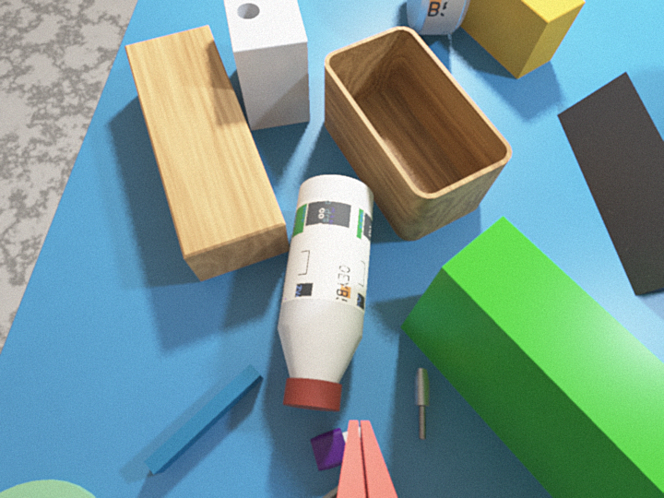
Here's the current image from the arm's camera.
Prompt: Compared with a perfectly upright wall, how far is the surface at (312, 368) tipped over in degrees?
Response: 66 deg

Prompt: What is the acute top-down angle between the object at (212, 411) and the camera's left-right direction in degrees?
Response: 44 deg

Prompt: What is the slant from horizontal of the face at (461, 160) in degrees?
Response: 90 deg

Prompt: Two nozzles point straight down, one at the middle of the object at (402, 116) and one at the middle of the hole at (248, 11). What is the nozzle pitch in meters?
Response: 0.12 m

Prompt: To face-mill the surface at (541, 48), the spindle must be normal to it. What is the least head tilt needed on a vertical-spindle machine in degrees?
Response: 90 deg

